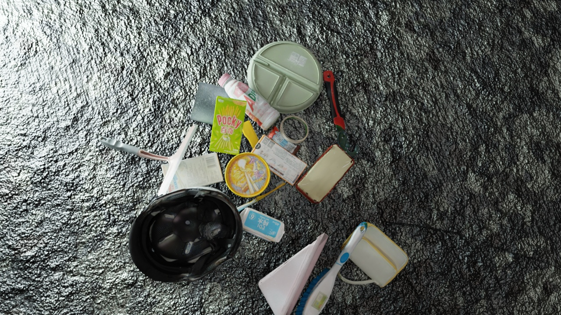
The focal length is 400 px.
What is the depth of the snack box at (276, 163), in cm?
114.3
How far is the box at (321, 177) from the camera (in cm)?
114.0
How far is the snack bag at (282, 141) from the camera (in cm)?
116.8
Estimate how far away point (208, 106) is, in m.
1.16
